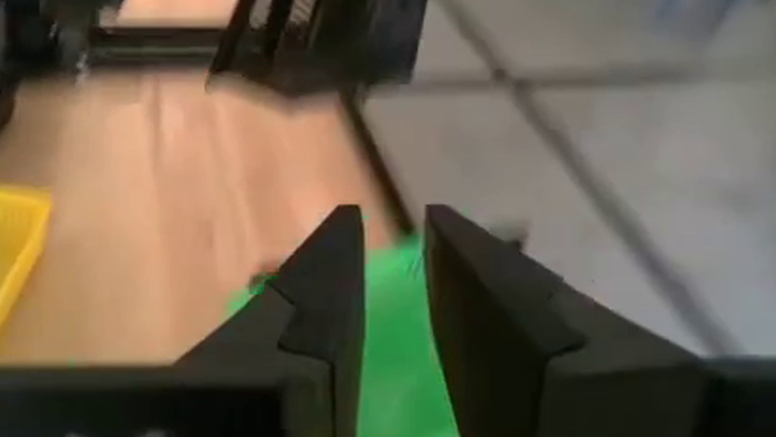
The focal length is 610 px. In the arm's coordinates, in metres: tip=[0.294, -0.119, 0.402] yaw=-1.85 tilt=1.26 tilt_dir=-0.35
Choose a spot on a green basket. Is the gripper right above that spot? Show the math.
Green basket: at (403, 407)
Where the gripper would land: below the image
Gap right in the image ≈ 0.084 m
Gap up in the image ≈ 0.107 m
Image right, in the arm's axes = (cos(yaw), sin(yaw)) = (cos(-1.85), sin(-1.85)) = (-0.276, -0.961)
Image up, in the arm's axes = (-sin(yaw), cos(yaw)) = (0.961, -0.276)
Move = gap right * image right + gap up * image up = 0.084 * (-0.276, -0.961) + 0.107 * (0.961, -0.276) = (0.080, -0.110) m
Goal = tip + move = (0.294, -0.119) + (0.080, -0.110) = (0.374, -0.229) m
Length of the move = sqrt(0.080^2 + (-0.110)^2) = 0.136 m
Lined up (within 0.02 m)? 0.136 >= 0.02, so no
